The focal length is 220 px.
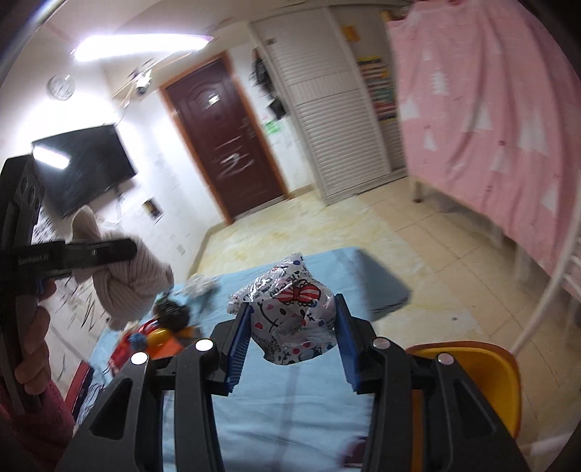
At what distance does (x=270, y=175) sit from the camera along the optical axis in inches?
102.72

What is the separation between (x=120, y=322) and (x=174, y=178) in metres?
2.68

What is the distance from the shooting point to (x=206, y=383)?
6.2cm

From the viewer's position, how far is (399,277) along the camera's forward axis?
1.17 meters

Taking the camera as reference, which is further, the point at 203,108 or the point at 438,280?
the point at 203,108

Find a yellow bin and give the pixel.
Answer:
(475,375)

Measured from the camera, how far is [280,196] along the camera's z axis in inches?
109.09

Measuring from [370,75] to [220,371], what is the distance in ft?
7.98

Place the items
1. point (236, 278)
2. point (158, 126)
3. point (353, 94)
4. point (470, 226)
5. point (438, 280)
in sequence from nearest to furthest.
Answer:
point (236, 278) → point (438, 280) → point (470, 226) → point (353, 94) → point (158, 126)

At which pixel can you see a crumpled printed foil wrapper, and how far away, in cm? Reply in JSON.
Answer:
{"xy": [287, 312], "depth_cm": 11.6}

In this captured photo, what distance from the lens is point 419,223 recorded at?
144.5 cm

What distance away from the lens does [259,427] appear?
157 millimetres

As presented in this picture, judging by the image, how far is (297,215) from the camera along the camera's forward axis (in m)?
2.29

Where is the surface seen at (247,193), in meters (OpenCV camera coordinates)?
(-0.548, -0.682, 2.693)

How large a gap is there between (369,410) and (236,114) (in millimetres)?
2726

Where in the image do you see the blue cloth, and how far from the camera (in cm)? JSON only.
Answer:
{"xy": [291, 418], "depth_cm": 15.9}

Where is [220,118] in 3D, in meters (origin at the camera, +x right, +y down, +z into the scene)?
(-0.829, -1.501, 2.178)

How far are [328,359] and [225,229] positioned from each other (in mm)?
2698

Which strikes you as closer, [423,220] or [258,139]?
[423,220]

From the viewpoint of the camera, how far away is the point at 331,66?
4.927 ft
